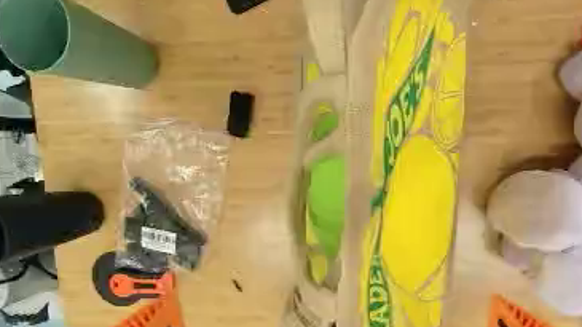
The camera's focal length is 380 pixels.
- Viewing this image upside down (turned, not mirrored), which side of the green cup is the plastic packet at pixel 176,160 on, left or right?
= left
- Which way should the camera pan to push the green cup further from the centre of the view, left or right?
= right
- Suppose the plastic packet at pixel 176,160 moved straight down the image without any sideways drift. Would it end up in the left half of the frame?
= yes
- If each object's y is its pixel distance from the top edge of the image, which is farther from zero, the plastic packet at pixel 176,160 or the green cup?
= the plastic packet
